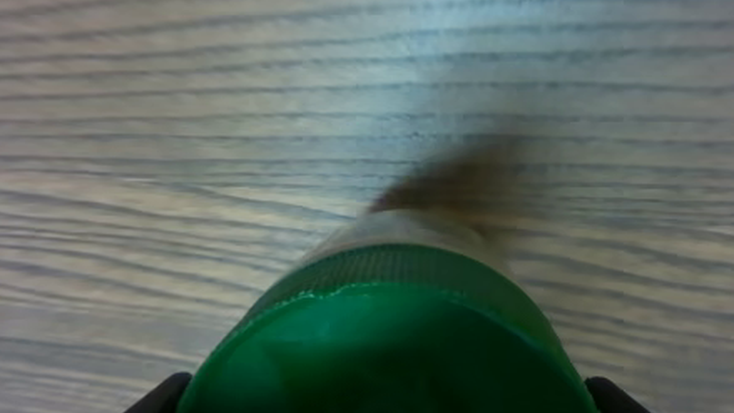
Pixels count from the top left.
> Depth estimate for the surface at column 639, row 134, please. Use inches. Round it.
~7 inches.
> Work out whether the surface at column 460, row 97 or the surface at column 122, row 273 is the more distant one.
The surface at column 122, row 273.
> Measure the surface at column 122, row 273 to the surface at column 639, row 134, straight line. Use inches. Round it.
~8 inches.
> distance camera the surface at column 121, row 27
Use inches. Round it.
~8 inches.
> Let me check the distance from the surface at column 601, row 209 to the surface at column 121, row 27. Use inches. Round it.
~7 inches.
> Depth to the surface at column 101, row 134, please. Use inches. Round it.
~8 inches.
